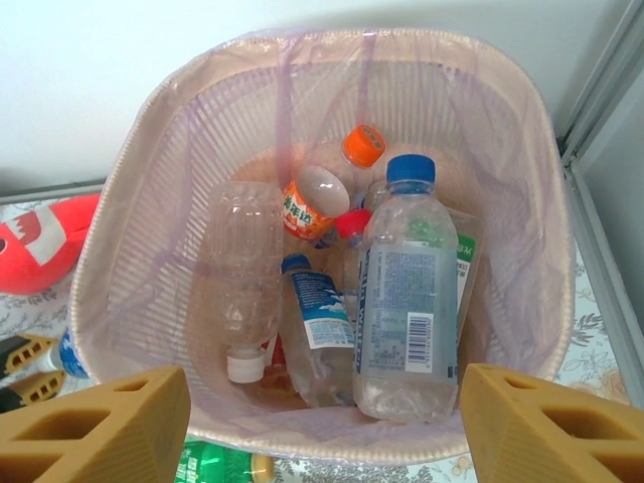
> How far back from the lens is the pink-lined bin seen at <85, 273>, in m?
About 0.212 meters from the camera.
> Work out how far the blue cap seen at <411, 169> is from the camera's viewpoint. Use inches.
10.0 inches, roughly.
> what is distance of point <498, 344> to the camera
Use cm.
Looks like 23.3 centimeters.
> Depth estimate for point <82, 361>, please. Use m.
Its depth is about 0.188 meters.
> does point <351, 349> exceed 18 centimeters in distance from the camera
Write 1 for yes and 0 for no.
1
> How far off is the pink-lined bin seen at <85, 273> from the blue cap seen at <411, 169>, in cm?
I'd say 20.0 centimeters.
